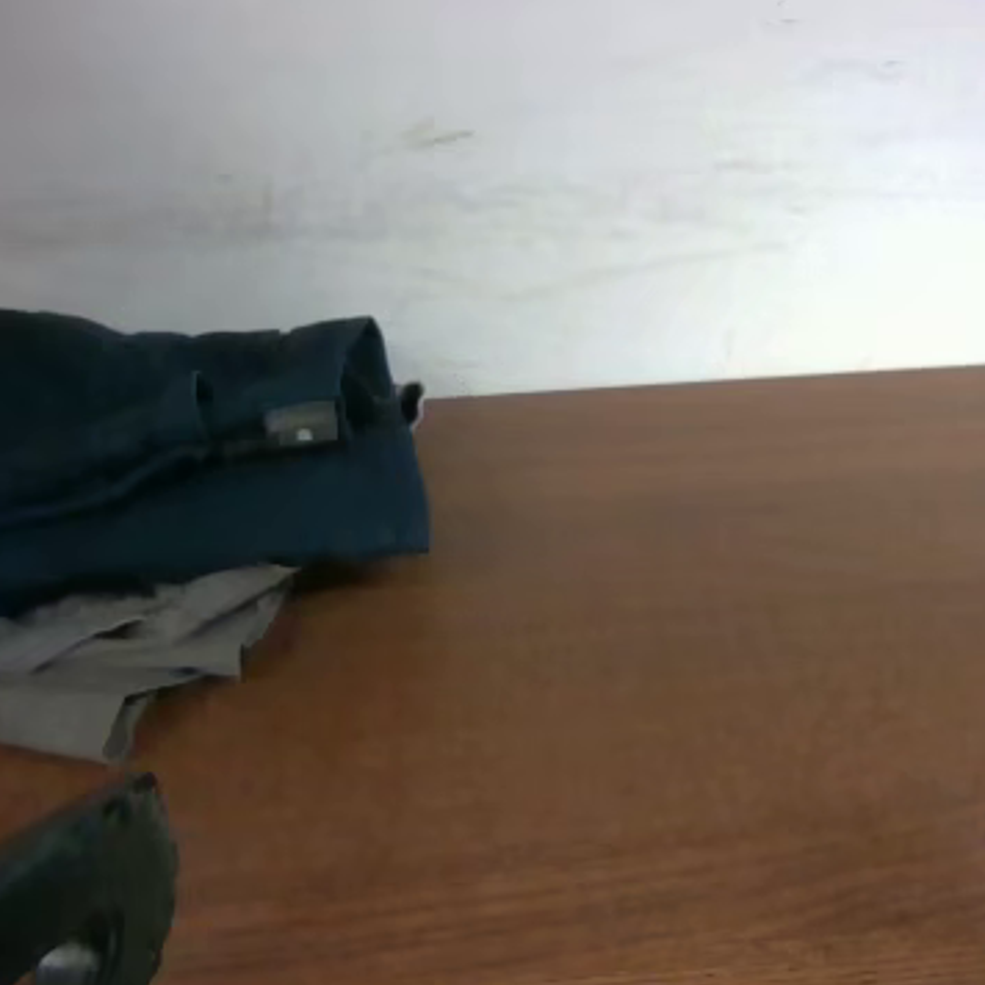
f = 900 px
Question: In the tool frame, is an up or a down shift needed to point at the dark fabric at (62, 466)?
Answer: down

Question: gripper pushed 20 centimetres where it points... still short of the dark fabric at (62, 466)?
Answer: yep

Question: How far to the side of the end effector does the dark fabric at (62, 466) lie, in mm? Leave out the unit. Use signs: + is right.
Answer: -225

